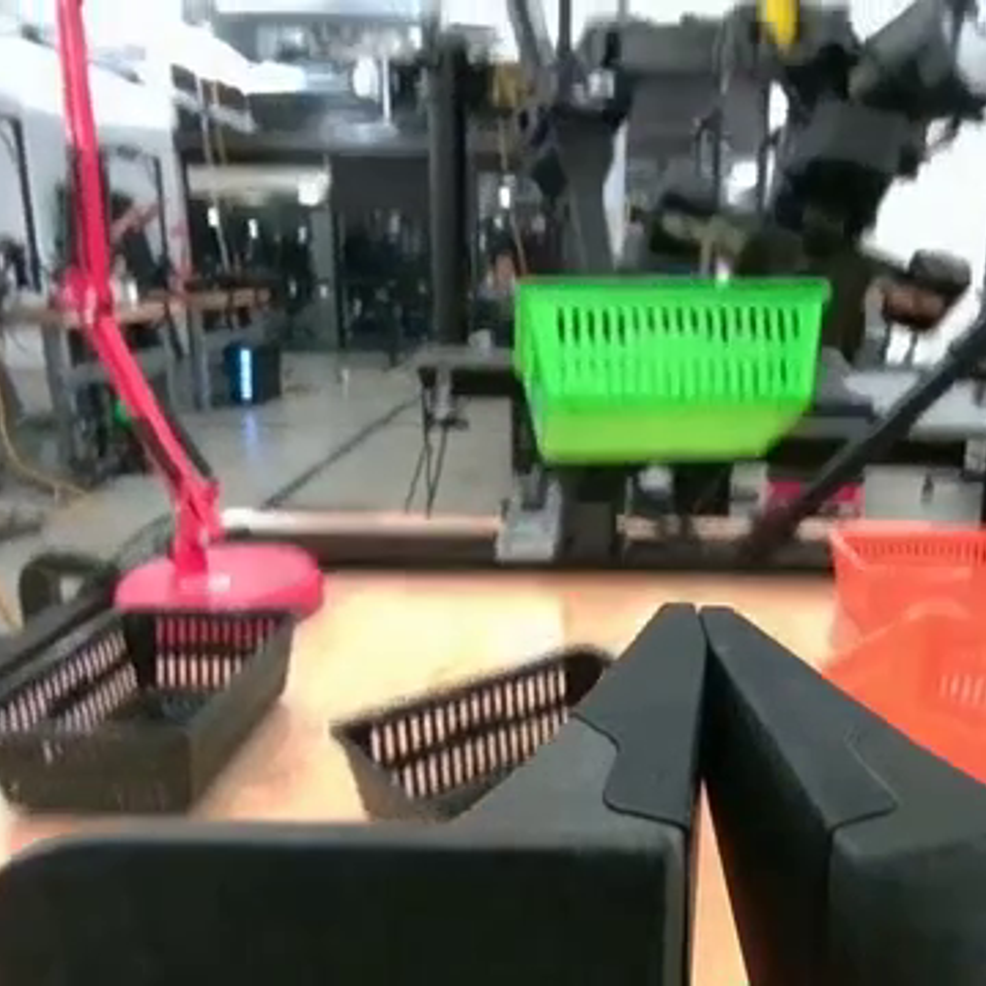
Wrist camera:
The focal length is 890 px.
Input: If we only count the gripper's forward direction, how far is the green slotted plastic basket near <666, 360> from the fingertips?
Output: 379 mm
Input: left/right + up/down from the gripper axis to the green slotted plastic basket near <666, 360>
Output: right 19 mm, down 36 mm
